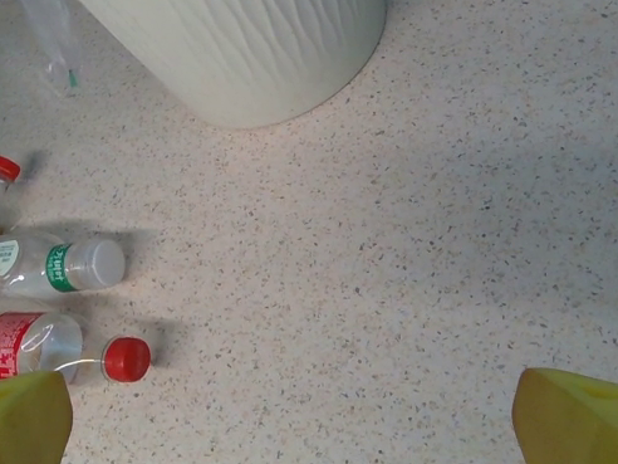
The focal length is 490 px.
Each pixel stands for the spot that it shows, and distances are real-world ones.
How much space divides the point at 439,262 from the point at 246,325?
141 mm

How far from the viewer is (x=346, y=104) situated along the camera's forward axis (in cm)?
40.9

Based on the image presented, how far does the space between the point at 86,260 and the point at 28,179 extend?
21.4 cm

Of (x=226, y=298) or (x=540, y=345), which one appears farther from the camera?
(x=226, y=298)

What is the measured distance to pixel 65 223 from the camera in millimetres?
467

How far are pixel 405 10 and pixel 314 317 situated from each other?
28.2 cm

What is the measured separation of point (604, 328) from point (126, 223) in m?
0.37

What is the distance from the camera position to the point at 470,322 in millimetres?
306

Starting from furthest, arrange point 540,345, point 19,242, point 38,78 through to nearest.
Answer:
point 38,78
point 19,242
point 540,345

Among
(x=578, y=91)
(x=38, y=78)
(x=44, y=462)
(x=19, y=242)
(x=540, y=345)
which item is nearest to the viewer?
(x=44, y=462)

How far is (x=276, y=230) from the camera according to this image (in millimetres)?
380

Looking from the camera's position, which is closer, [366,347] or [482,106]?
[366,347]

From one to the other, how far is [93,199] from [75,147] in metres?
0.08

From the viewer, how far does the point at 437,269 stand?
325 mm

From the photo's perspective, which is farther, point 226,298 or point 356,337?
point 226,298

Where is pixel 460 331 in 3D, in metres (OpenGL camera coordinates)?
(0.091, -0.060, -0.305)

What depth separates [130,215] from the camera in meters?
0.44

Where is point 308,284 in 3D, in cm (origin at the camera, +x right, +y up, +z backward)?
(-0.1, -3.7, -35.2)

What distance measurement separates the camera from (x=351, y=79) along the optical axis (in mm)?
415

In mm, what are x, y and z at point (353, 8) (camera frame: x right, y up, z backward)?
(34, 169, -367)

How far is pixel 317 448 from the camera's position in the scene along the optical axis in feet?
1.00

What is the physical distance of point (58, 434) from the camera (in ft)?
0.29

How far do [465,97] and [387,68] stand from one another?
7.3cm
